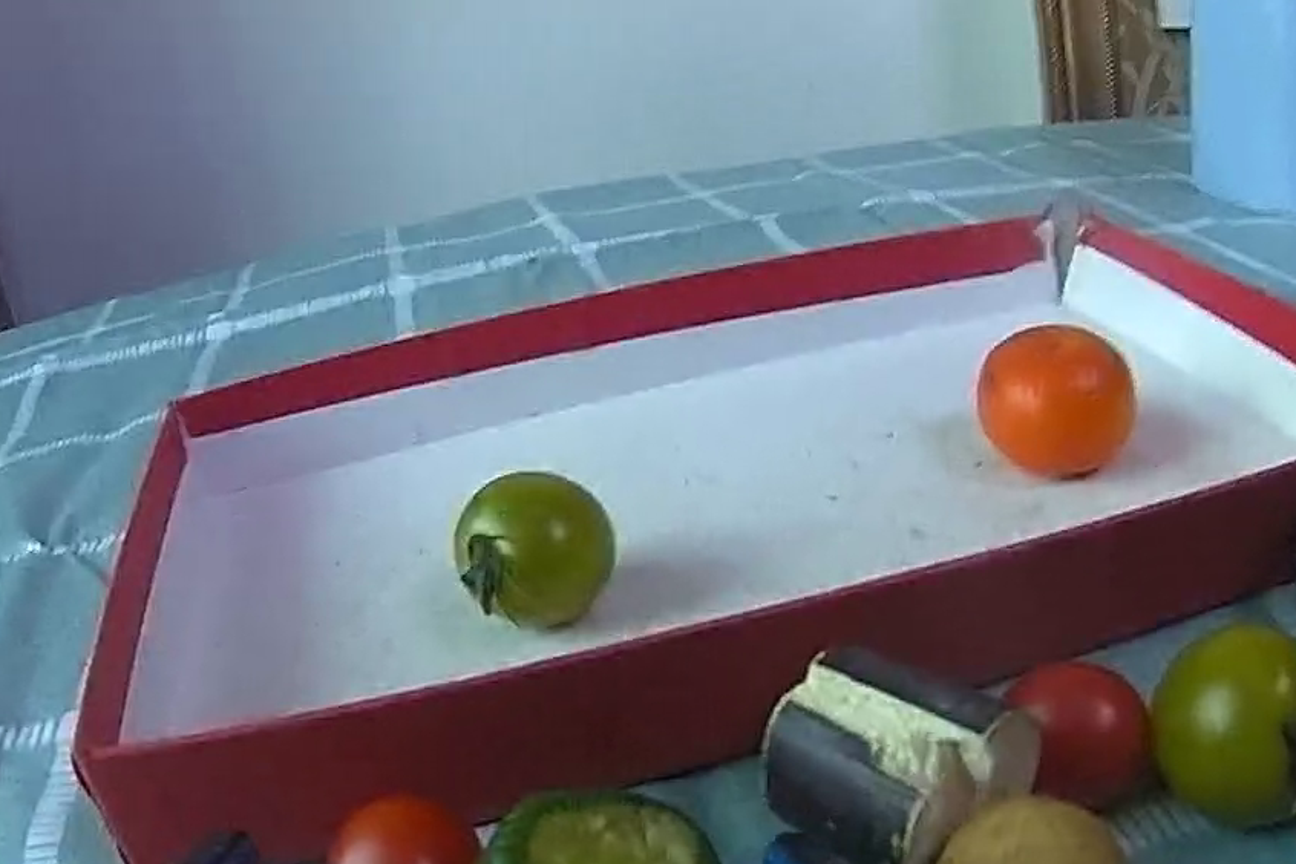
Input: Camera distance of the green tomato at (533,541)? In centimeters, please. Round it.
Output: 24 centimeters
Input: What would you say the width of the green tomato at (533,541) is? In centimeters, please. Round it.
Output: 3 centimeters
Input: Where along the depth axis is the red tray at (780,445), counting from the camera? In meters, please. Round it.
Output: 0.31 meters
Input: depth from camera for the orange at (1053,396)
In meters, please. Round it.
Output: 0.26 meters
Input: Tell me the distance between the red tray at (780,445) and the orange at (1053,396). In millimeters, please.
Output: 80 millimeters
